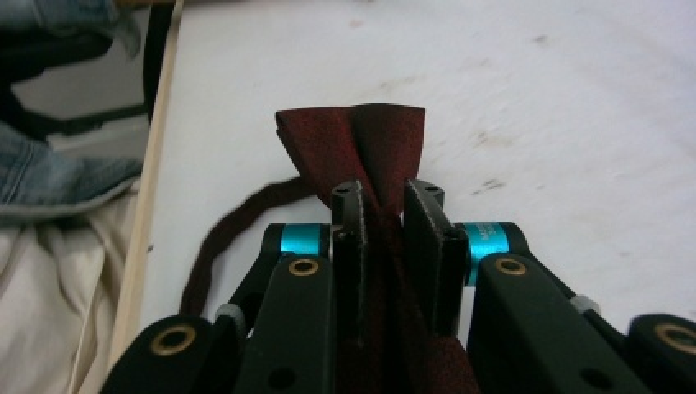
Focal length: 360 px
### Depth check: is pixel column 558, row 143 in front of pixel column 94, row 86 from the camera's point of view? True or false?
True

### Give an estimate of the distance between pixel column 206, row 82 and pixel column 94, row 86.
Straight line: 172.4cm.

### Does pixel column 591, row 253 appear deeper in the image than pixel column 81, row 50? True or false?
False

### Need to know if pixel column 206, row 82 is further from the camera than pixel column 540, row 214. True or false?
True

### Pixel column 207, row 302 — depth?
It's roughly 13.6cm from the lens.

